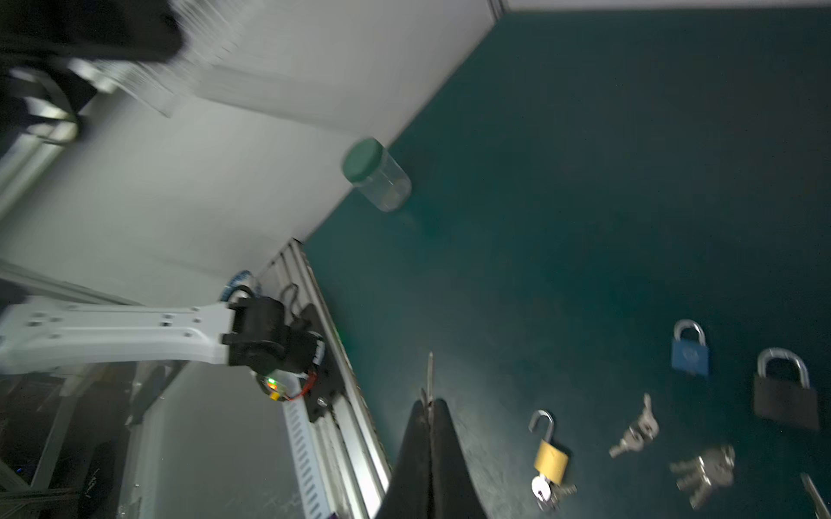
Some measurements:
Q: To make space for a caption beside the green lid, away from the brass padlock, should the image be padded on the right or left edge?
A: Left
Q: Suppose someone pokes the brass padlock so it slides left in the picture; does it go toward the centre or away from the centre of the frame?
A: Toward the centre
